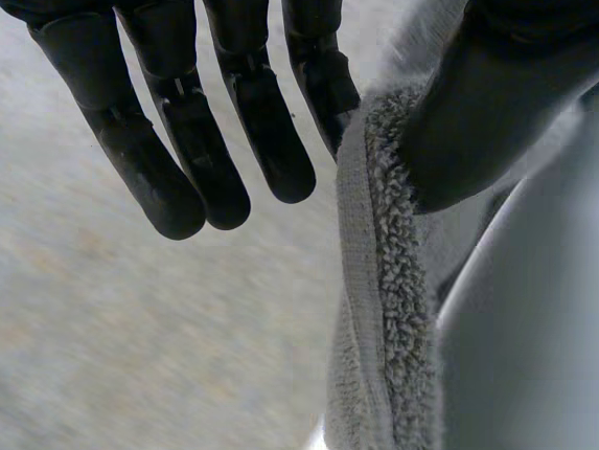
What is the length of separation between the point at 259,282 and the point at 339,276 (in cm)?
12.3

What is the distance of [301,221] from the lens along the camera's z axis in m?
0.631

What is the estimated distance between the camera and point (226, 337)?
57.0 cm

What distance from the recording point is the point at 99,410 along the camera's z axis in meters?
0.514

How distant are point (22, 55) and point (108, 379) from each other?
46.7cm

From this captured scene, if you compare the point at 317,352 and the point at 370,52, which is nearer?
the point at 317,352

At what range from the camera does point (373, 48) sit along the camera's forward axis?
728 millimetres

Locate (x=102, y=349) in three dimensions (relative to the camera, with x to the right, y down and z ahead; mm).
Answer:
(-258, 163, 529)

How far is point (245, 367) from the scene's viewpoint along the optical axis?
1.862ft

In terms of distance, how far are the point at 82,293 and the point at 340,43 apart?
1.865 feet

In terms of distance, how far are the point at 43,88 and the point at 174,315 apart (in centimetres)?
37.1

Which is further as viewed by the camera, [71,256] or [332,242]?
[332,242]

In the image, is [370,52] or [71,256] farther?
[370,52]

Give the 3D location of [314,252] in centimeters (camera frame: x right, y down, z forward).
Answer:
(2.2, 4.2, 62.6)

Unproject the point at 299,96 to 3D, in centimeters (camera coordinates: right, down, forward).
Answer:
(0.0, -20.9, 67.2)

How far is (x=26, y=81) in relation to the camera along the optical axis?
57.1 cm

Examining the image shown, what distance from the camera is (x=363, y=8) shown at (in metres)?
0.739

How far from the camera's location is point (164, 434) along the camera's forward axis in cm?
52.6

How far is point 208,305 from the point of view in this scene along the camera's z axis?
1.878 feet

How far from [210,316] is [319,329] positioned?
0.524 feet

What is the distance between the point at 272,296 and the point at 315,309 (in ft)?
0.221
